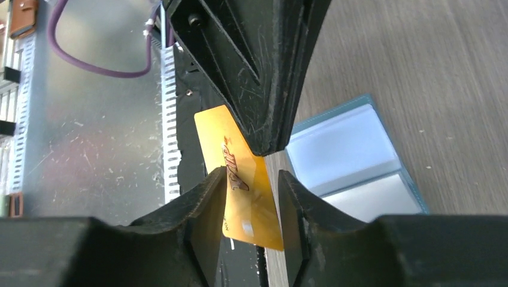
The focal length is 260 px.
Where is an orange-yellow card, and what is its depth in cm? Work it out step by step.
Location: (251, 219)
Edges: (220, 106), (255, 244)
Span in pixels = √((255 - 220)² + (244 - 106)²) = 142 px
Physical span ≈ 8.2 cm
Depth = focal length × physical span / span in pixels = 260 × 8.2 / 142 = 15.0 cm
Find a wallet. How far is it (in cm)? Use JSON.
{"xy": [23, 13], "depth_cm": 54.4}
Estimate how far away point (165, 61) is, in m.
0.386
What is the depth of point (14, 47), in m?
0.567
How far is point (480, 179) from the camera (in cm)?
22.2
